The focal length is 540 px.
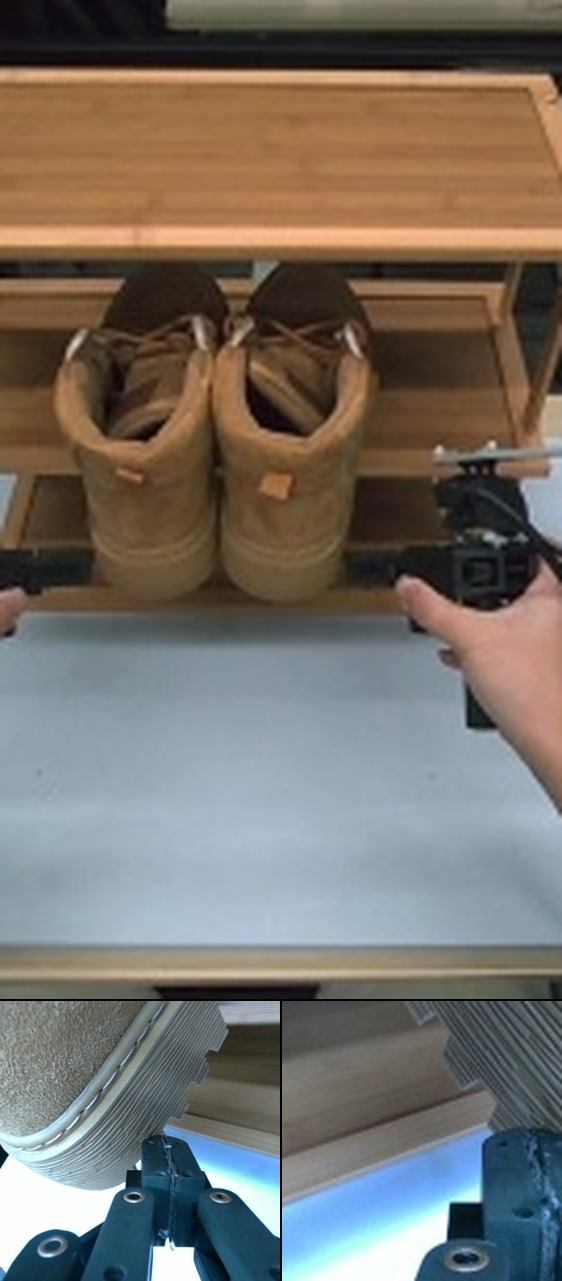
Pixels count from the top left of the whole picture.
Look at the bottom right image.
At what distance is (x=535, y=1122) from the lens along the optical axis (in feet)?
0.462

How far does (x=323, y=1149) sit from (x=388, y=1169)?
1.44 inches

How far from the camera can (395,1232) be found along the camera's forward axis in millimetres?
287

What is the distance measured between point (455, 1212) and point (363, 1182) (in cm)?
20.2

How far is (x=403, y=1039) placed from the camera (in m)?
0.351

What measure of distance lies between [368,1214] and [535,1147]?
0.605 ft

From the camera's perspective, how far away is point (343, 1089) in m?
0.320

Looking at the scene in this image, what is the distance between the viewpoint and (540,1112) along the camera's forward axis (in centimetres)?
13.5

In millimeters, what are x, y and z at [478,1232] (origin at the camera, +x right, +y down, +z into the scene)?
(10, 16, 92)

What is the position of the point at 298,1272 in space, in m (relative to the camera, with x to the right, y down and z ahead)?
(-0.058, 0.063, 0.265)

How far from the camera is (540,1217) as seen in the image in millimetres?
83

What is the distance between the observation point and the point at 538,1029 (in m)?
0.114

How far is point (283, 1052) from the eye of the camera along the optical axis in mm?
323

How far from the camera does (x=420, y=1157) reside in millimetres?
313

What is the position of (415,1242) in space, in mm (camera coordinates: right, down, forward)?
(-3, 53, 287)
